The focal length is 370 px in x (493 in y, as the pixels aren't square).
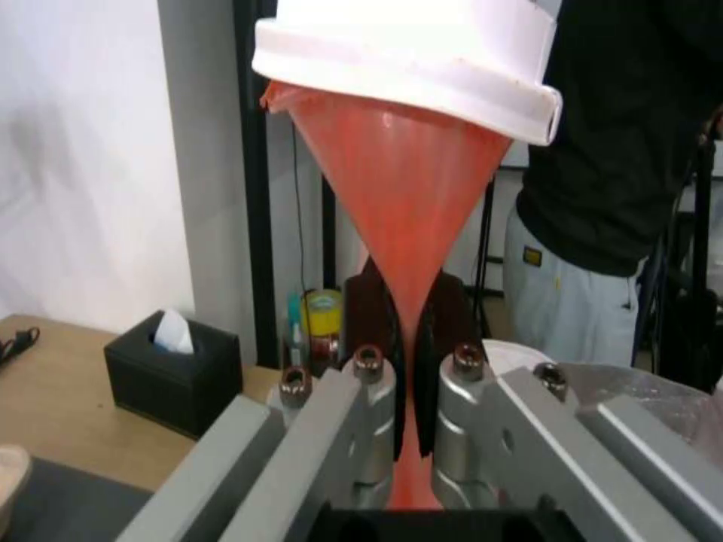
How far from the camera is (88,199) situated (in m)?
0.769

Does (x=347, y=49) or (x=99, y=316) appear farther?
(x=99, y=316)

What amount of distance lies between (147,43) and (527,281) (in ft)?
2.960

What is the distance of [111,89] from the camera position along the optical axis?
2.245 ft

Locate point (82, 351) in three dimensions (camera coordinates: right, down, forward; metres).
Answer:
(-0.615, 0.130, 0.792)

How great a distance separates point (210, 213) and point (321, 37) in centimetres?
78.4

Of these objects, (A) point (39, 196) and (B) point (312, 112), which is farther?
(A) point (39, 196)

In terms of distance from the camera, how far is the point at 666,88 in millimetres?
698

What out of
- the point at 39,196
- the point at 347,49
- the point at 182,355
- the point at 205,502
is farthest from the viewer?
the point at 39,196

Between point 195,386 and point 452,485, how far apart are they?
58.0 centimetres

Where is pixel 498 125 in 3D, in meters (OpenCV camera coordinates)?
(0.032, -0.026, 0.086)

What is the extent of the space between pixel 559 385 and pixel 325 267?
4.322 feet

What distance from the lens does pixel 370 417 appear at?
0.086 m

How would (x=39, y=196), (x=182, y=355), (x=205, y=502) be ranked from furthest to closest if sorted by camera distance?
(x=39, y=196), (x=182, y=355), (x=205, y=502)

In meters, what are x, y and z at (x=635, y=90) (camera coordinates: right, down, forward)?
(0.534, -0.268, 0.714)

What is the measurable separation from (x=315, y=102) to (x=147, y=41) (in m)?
0.711

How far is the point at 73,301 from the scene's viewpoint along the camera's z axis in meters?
0.862

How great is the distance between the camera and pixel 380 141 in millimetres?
89

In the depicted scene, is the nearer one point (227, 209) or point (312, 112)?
point (312, 112)

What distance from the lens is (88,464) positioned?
1.874ft

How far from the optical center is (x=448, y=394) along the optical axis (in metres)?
0.091

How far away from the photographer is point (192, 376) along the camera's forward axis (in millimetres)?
591

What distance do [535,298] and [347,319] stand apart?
0.912 meters
